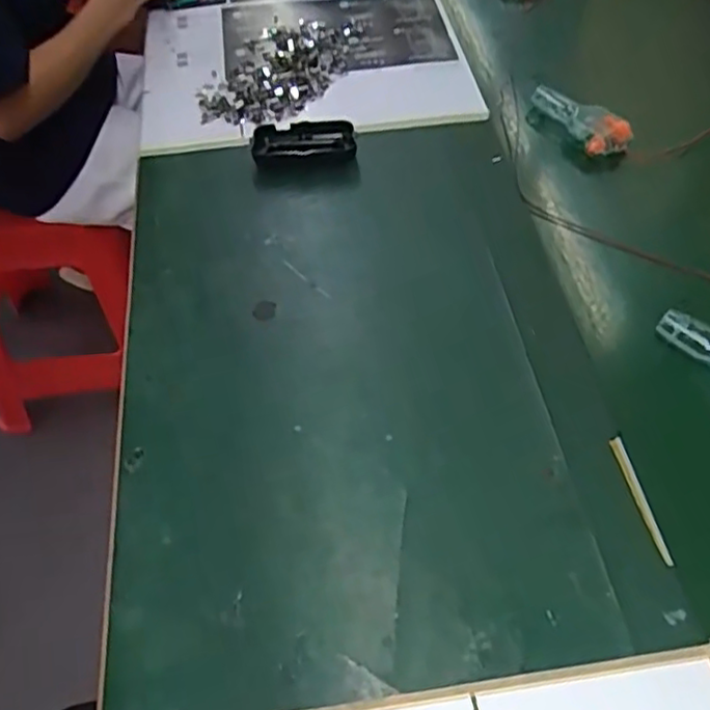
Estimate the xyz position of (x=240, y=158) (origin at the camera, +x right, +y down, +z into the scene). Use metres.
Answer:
(-0.127, -0.217, 0.755)

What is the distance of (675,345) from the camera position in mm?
609

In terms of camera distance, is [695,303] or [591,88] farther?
[591,88]

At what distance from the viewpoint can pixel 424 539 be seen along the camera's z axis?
1.615 ft

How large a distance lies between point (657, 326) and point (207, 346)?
15.84 inches

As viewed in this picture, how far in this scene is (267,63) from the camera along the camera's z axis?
0.88 meters

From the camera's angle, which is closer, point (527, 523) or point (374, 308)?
point (527, 523)

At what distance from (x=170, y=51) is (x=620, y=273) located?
0.66 meters

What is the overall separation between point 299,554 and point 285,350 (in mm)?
192

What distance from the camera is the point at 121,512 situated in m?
0.50

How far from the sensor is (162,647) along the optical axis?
0.45m

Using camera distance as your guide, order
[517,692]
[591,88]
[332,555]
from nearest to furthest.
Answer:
[517,692]
[332,555]
[591,88]

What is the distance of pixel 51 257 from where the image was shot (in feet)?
3.52

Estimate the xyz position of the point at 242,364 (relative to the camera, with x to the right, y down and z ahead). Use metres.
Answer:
(-0.100, 0.009, 0.609)

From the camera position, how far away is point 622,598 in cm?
47.1

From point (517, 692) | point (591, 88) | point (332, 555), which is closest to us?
point (517, 692)

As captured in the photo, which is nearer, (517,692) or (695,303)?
(517,692)

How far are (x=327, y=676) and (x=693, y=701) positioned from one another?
230 mm

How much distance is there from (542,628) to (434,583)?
2.99 inches

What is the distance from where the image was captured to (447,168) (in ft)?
2.44

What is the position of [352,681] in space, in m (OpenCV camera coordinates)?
(-0.002, 0.210, 0.440)

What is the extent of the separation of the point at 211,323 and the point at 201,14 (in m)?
0.56

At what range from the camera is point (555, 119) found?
797mm
